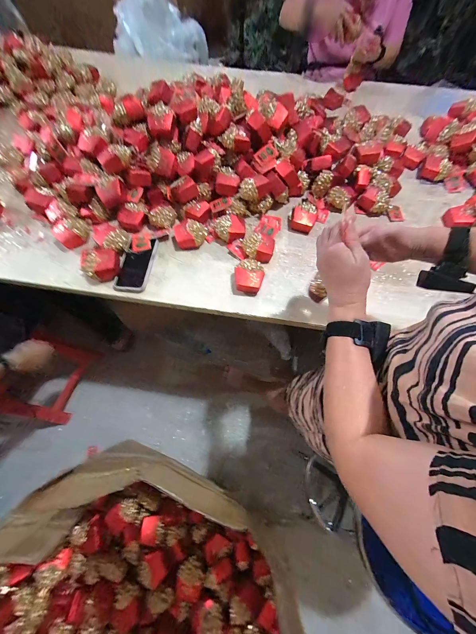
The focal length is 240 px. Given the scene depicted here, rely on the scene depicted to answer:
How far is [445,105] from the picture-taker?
1153 millimetres

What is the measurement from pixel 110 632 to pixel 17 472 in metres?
0.75

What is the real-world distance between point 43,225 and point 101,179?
208 millimetres

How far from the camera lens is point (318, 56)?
1.07 m

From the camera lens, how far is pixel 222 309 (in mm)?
592

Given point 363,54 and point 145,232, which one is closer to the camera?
point 145,232

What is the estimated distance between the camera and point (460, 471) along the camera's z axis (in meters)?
0.16

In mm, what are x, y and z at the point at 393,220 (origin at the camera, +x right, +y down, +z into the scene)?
(469, -291, 731)

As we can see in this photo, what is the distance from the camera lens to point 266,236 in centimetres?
63.4

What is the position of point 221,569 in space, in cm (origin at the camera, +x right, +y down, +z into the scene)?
(-4.3, 67.3, 64.3)

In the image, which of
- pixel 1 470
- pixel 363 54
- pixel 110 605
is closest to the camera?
pixel 110 605

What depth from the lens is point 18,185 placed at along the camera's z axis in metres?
0.70

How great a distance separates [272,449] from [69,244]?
1106mm

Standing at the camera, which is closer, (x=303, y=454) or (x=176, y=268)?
(x=176, y=268)

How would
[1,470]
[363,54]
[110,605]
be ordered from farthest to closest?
[1,470] > [363,54] > [110,605]

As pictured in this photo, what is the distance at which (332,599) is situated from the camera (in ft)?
2.88

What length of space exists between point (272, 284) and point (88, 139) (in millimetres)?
613

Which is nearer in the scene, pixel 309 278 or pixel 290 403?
pixel 309 278

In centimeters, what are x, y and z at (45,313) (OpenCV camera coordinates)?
(-81.0, -1.6, 101.7)

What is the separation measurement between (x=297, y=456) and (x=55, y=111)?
1.64 metres

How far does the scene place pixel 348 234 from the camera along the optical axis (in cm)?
34.6

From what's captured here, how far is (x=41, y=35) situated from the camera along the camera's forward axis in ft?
5.46

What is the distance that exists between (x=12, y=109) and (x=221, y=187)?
89.5 centimetres
